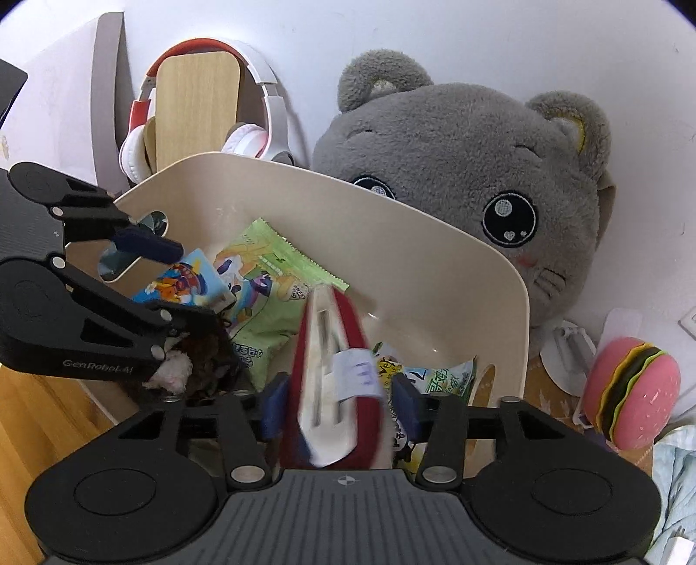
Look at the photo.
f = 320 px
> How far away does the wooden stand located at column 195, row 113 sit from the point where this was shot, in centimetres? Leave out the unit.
26.3
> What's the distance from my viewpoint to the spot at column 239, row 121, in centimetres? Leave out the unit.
26.3
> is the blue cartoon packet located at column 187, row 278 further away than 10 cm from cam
yes
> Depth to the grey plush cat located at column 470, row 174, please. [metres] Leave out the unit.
0.190
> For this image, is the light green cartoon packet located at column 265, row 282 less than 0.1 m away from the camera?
no
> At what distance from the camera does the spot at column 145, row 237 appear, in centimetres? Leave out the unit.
18.8
